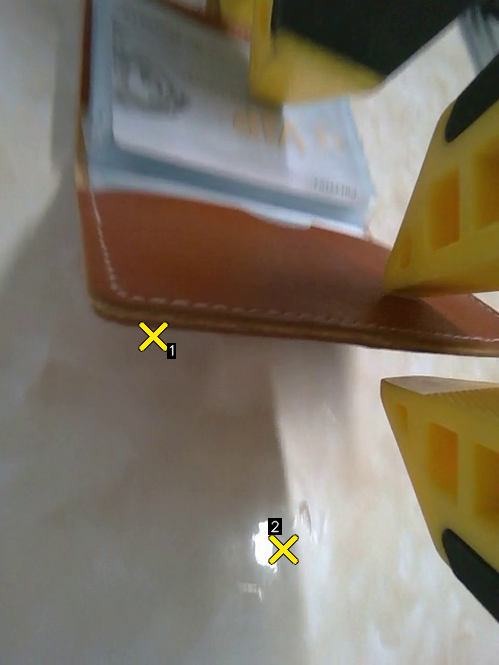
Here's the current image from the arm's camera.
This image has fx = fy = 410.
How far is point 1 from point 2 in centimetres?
6.5 cm

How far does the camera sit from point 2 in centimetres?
10.6 cm

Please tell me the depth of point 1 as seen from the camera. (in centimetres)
10.7 cm

